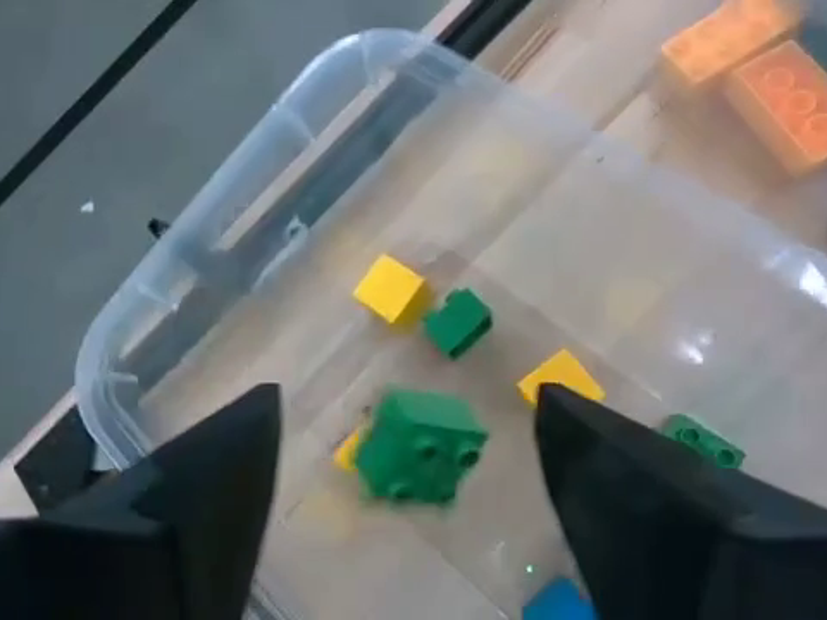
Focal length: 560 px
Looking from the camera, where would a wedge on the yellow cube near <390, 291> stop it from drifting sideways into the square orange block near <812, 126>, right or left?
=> right
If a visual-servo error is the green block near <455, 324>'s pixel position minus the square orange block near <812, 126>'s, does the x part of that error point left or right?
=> left
